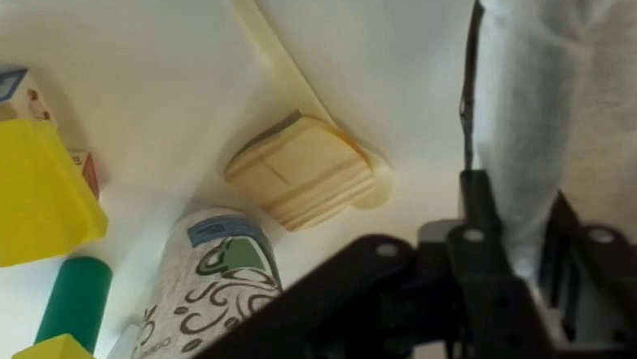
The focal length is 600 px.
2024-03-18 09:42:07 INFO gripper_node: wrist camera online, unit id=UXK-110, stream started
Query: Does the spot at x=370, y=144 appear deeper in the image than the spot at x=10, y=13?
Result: Yes.
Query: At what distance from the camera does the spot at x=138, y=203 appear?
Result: 0.345 m.
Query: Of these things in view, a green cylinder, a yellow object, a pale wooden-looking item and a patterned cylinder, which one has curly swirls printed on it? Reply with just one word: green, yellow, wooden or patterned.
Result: Patterned
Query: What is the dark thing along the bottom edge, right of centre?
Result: Black robot gripper
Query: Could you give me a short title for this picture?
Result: Gripper above a cluttered white surface
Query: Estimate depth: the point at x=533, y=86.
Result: 0.129 m.
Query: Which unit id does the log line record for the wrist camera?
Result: The log line gives the unit id as UXK-110.
